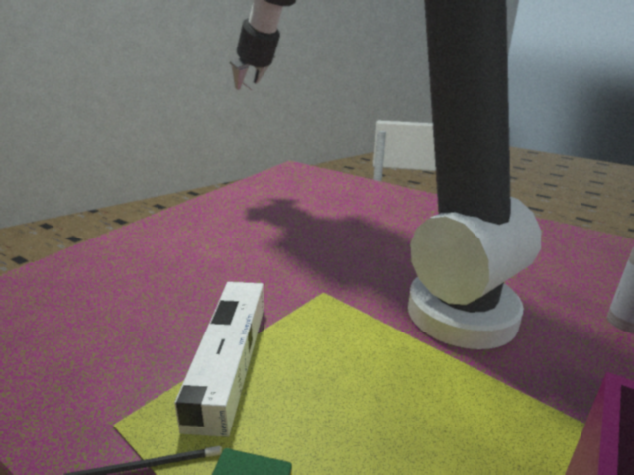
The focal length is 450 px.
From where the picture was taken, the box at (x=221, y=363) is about 44.3 centimeters away.
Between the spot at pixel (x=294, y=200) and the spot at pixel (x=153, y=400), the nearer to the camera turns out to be the spot at pixel (x=153, y=400).
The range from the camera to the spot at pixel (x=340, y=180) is 105.2 centimeters.
